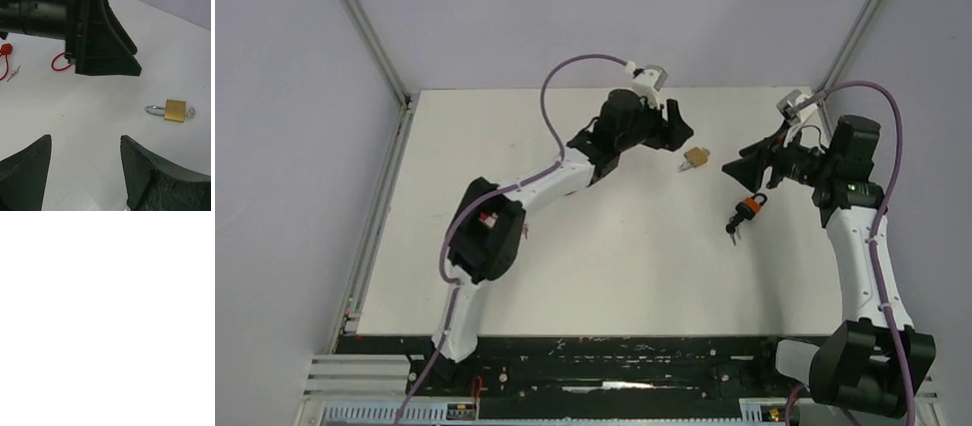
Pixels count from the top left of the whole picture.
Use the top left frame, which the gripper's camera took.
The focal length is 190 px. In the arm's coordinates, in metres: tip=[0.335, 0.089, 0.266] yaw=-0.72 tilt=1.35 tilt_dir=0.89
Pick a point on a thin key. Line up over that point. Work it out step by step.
Thin key: at (190, 112)
Going straight down, the gripper lands at: (112, 182)
Gap right in the image ≈ 0.178 m
Gap up in the image ≈ 0.137 m
Image right, in the arm's axes = (cos(yaw), sin(yaw)) = (cos(-0.72), sin(-0.72)) = (0.752, -0.659)
Image up, in the arm's axes = (-sin(yaw), cos(yaw)) = (0.659, 0.752)
Move = gap right × image right + gap up × image up = 0.178 × (0.752, -0.659) + 0.137 × (0.659, 0.752) = (0.224, -0.014) m
New position = tip + move = (0.335, 0.089) + (0.224, -0.014) = (0.559, 0.075) m
Distance to move = √(0.224² + (-0.014)²) = 0.224 m
Lined up already (within 0.02 m)? 0.224 ≥ 0.02, so no
